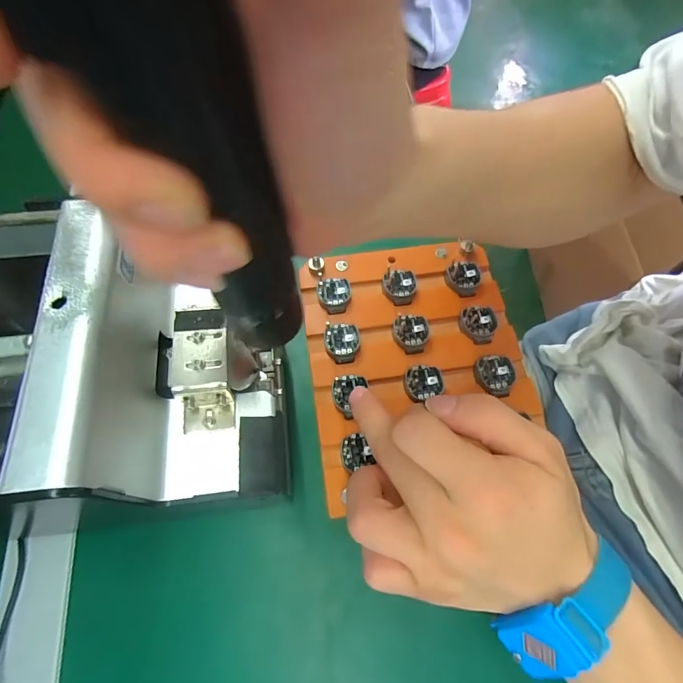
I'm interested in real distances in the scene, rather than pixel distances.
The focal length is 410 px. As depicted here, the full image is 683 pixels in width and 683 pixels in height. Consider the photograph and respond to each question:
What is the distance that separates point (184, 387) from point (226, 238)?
0.102 metres

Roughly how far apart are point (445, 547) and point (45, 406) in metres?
0.167

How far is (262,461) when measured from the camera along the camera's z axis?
19.5cm

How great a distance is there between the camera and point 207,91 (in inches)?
3.98

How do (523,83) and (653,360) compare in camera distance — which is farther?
(523,83)

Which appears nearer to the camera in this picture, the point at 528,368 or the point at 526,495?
the point at 526,495

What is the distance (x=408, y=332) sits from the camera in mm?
297

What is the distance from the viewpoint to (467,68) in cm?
154.6

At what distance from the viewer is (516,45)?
67.50 inches

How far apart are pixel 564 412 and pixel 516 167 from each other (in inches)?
11.18

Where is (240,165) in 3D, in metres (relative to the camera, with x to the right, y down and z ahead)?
(-0.028, -0.048, 0.113)

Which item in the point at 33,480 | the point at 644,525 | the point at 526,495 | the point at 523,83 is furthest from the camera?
the point at 523,83

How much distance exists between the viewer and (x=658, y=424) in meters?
0.308

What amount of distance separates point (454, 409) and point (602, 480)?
0.228 m

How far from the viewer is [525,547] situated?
0.179 meters

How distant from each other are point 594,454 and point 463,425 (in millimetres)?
219

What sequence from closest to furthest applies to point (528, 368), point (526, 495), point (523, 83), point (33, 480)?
point (33, 480)
point (526, 495)
point (528, 368)
point (523, 83)

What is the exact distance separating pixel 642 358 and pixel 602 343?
33 mm

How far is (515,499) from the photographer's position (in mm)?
177

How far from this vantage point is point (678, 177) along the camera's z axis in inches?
9.16

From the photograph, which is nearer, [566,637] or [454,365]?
[566,637]

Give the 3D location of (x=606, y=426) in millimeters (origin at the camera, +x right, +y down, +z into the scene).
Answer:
(227, 73, 351)

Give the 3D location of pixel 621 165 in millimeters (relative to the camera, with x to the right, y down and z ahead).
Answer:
(163, -103, 240)
